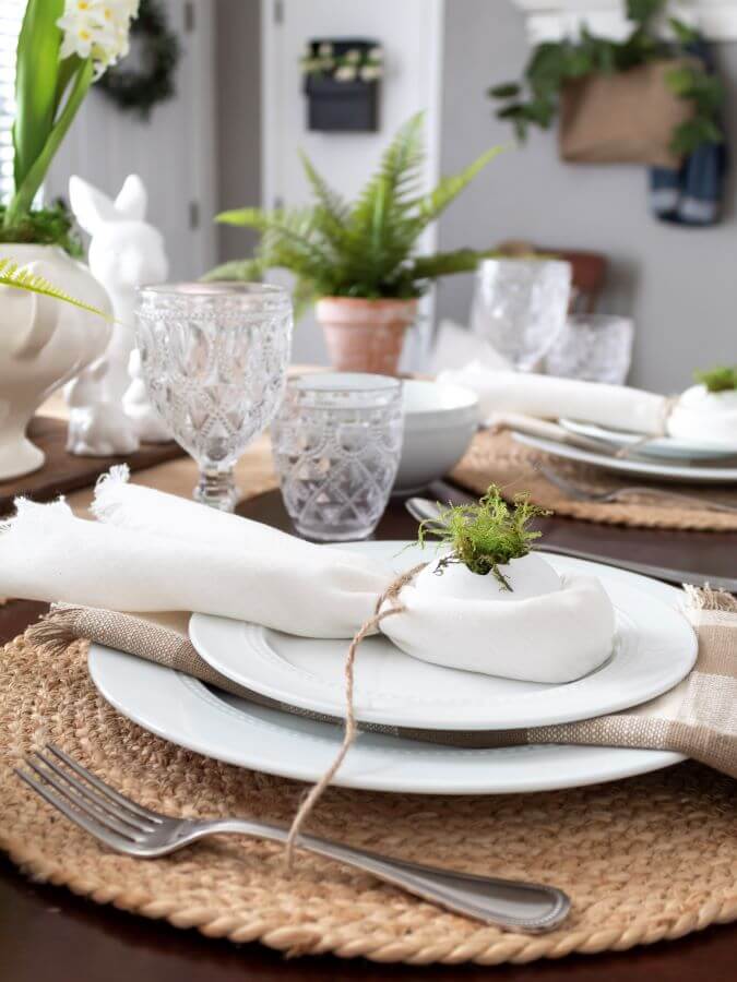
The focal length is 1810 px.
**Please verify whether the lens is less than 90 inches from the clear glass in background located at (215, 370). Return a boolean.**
True

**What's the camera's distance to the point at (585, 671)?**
30.4 inches

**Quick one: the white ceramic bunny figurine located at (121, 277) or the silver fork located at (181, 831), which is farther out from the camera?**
The white ceramic bunny figurine

